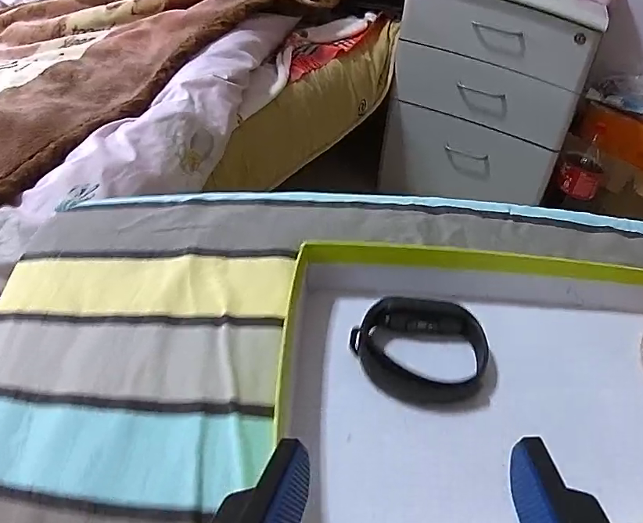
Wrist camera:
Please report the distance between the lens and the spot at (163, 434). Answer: That's 197 mm.
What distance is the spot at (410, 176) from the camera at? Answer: Close to 1102 mm.
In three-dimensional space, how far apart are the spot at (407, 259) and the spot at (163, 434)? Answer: ~148 mm
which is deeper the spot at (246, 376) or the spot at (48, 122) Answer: That would be the spot at (48, 122).
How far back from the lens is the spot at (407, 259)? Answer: I'd estimate 247 mm.
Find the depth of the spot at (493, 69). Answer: Around 852 mm.
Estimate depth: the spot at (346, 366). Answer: That's 225 mm.
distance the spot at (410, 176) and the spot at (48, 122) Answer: 801 mm
